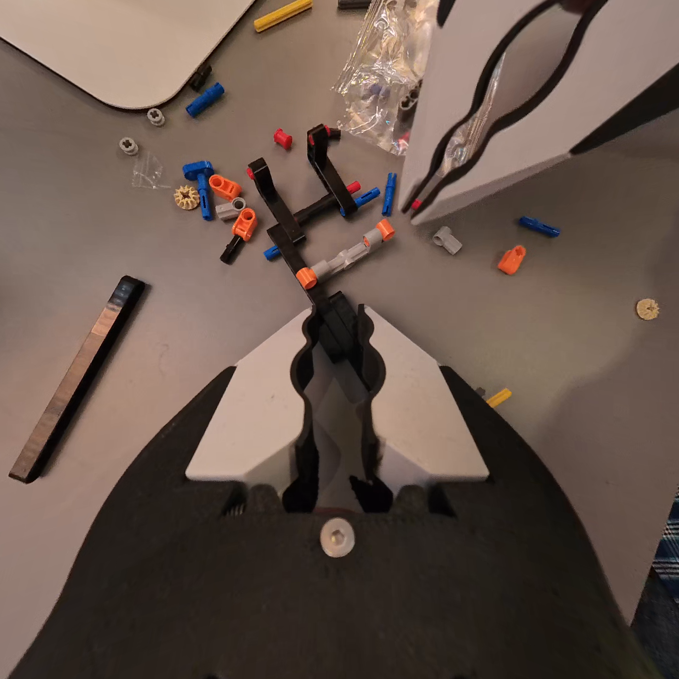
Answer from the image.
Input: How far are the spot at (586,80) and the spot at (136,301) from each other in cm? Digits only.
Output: 19.4
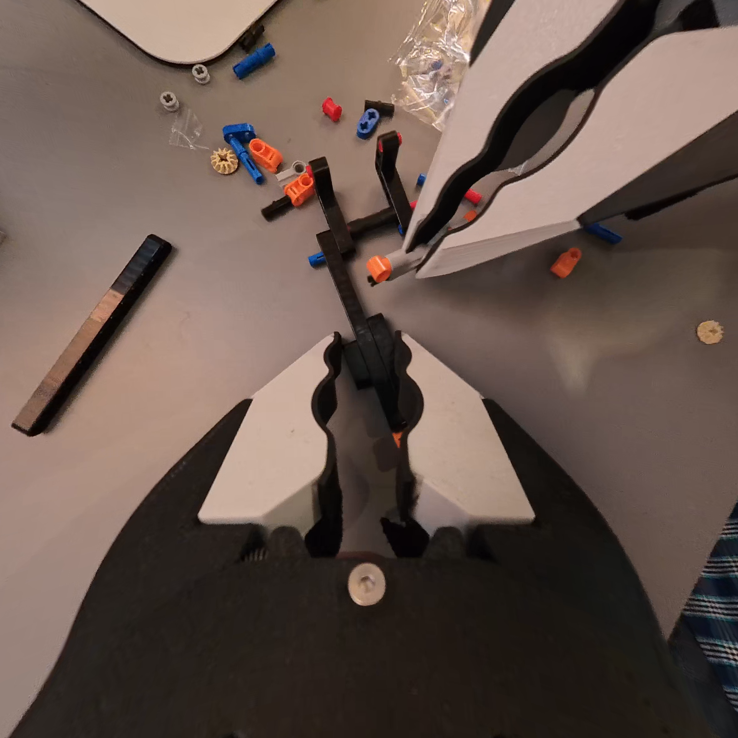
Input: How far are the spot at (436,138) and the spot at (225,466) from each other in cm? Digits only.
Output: 19.2
